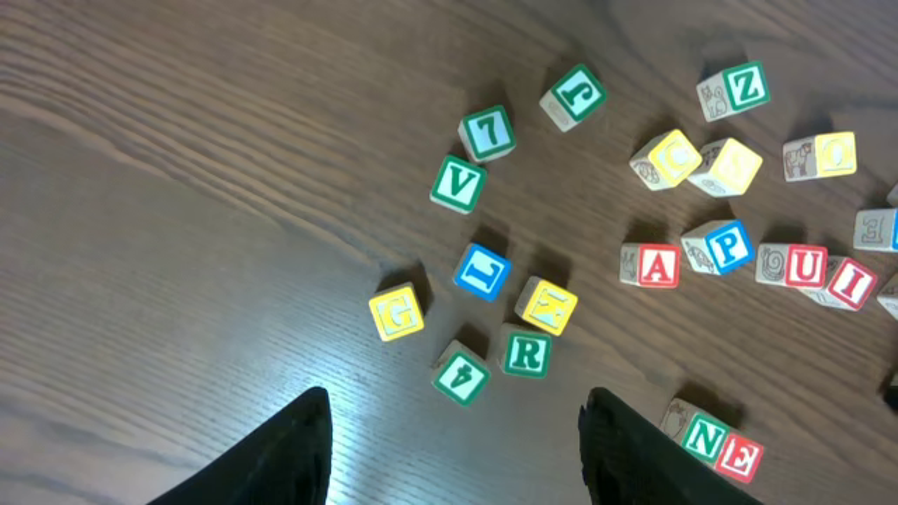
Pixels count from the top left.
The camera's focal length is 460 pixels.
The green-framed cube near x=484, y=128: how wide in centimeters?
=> approximately 3.4 cm
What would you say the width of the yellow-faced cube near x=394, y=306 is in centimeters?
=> approximately 3.1 cm
